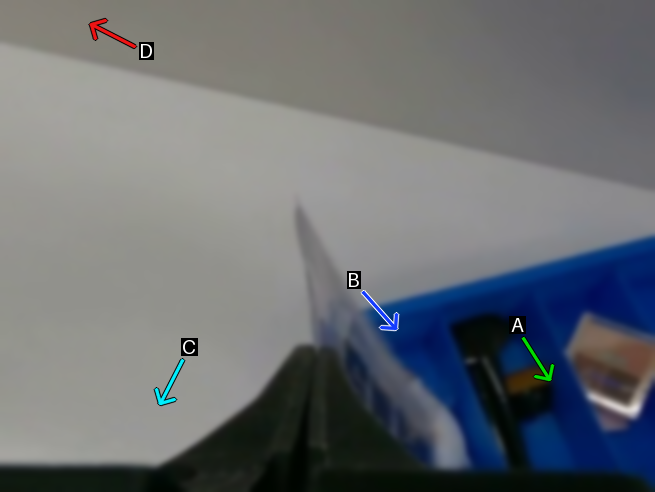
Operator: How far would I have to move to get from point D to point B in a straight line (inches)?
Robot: approx. 16.4 in
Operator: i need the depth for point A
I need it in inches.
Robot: approx. 19.1 in
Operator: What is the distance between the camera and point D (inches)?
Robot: approx. 23.9 in
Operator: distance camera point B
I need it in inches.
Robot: approx. 18.5 in
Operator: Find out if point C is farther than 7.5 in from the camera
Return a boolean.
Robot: true
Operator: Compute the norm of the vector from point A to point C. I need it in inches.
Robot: approx. 12.2 in
